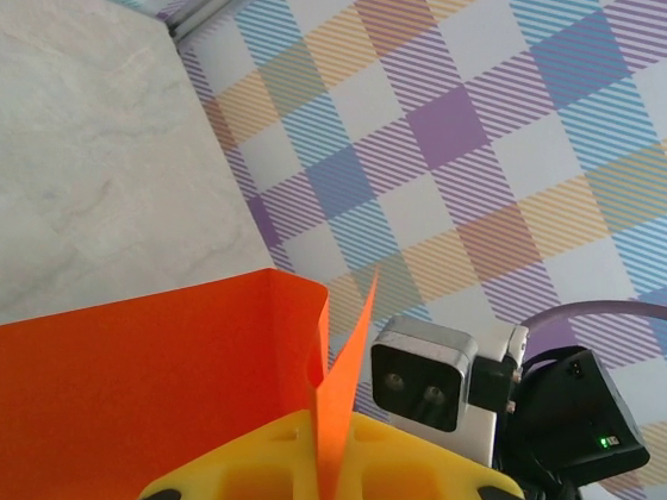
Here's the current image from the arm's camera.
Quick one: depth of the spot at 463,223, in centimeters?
67.9 centimeters from the camera.
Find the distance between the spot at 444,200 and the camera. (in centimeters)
It's 68.3 centimeters away.
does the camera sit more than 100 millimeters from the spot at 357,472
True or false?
false
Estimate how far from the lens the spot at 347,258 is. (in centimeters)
Estimated at 74.7 centimeters.
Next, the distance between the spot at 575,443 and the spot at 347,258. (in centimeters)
It's about 51.9 centimeters.
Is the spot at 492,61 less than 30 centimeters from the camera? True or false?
false
